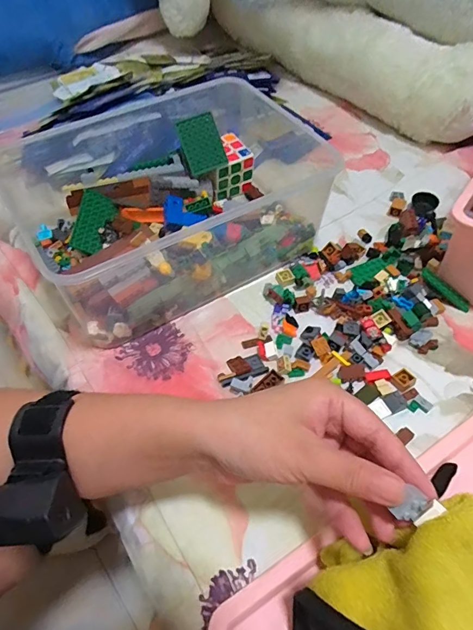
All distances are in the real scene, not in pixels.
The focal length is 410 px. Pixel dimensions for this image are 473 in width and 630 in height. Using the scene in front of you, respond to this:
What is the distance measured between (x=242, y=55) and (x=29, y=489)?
0.79 meters

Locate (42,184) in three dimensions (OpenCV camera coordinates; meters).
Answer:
(-0.270, -0.181, 0.577)

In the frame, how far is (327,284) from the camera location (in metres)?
0.48

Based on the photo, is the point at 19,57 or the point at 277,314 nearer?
the point at 277,314

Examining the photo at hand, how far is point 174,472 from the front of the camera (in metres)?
0.27

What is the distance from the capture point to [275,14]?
675 millimetres

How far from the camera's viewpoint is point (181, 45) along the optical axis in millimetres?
816

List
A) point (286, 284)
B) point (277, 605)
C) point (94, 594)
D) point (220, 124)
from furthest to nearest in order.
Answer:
point (94, 594) > point (220, 124) > point (286, 284) > point (277, 605)

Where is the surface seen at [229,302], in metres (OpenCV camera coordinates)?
(-0.008, -0.013, 0.454)

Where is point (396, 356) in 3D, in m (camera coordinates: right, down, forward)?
(0.158, 0.041, 0.410)

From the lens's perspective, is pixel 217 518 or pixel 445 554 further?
pixel 217 518

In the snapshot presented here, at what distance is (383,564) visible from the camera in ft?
0.74

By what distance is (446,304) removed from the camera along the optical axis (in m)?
0.45

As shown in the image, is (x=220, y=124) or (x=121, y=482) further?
(x=220, y=124)

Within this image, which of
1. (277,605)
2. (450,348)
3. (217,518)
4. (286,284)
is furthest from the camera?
(286,284)

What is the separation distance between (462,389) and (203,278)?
0.887 ft

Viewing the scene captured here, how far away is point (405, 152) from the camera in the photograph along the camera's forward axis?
612 millimetres

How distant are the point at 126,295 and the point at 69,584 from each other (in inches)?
23.49

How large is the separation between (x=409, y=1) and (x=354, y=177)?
0.885 feet

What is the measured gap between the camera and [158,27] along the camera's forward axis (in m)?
0.81

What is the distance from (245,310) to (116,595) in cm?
58.9

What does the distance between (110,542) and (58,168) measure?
632 mm

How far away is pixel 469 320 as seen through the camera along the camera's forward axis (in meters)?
0.44
